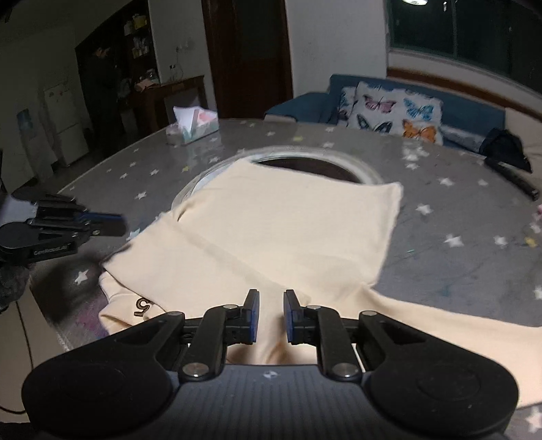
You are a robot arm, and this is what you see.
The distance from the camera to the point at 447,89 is 148.9 cm.
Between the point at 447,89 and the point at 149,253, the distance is 227.4 cm.
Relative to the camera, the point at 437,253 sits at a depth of 23.9 cm.
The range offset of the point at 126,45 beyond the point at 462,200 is 209.4 cm.
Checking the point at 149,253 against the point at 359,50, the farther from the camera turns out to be the point at 359,50.
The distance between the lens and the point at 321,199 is 33.8 cm.
